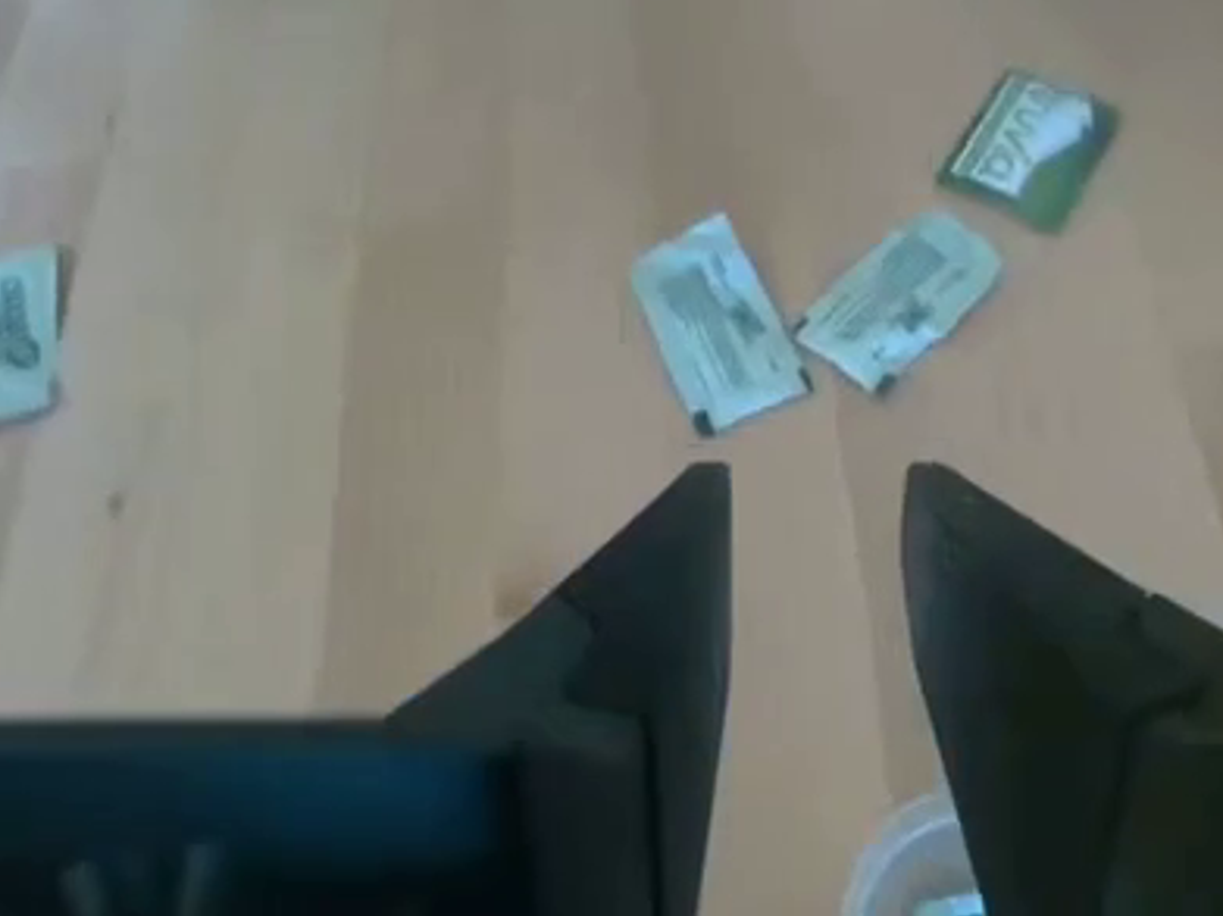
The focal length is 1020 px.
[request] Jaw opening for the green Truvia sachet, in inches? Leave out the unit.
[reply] 1.5
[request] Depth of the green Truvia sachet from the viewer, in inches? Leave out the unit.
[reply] 12.3
